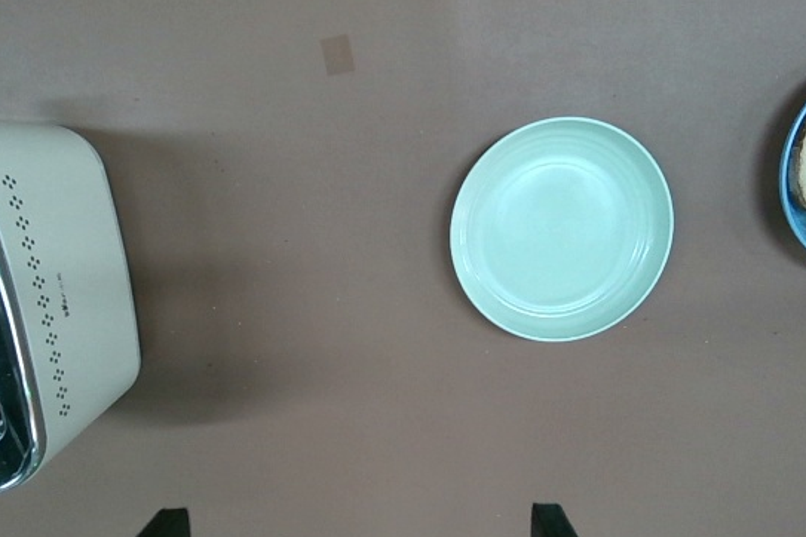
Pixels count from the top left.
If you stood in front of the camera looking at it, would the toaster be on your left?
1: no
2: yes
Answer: 1
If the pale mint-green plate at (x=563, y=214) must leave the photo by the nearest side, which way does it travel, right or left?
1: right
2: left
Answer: 1
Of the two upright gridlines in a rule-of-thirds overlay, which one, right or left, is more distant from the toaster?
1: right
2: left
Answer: 1
